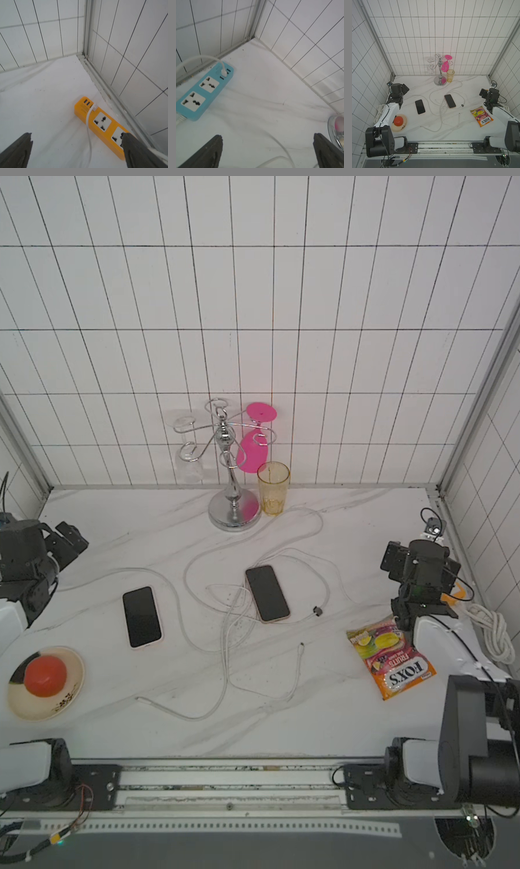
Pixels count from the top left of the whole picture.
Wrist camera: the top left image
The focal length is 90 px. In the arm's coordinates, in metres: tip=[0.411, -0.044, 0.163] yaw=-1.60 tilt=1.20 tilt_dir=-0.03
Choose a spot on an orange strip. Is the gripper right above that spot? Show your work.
Orange strip: at (101, 122)
Spot straight below the gripper: (77, 158)
Offset right in the picture ≈ 0.053 m
Offset up in the picture ≈ 0.062 m
Picture right, in the arm's axes = (cos(yaw), sin(yaw)) = (cos(-1.60), sin(-1.60)) = (-0.029, -1.000)
Picture up, in the arm's axes = (-sin(yaw), cos(yaw)) = (1.000, -0.029)
Move = offset right · picture right + offset up · picture up = 0.053 · (-0.029, -1.000) + 0.062 · (1.000, -0.029) = (0.060, -0.055) m
New position = tip + move = (0.411, -0.044) + (0.060, -0.055) = (0.471, -0.099) m
Length of the move = √(0.060² + (-0.055)²) = 0.081 m
Lined up (within 0.02 m)? 0.081 ≥ 0.02, so no
